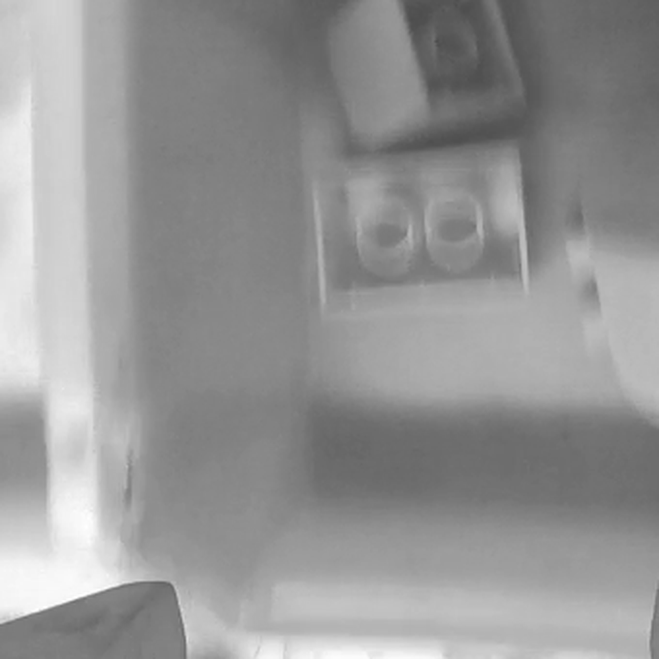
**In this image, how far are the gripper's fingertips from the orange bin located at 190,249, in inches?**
3.1

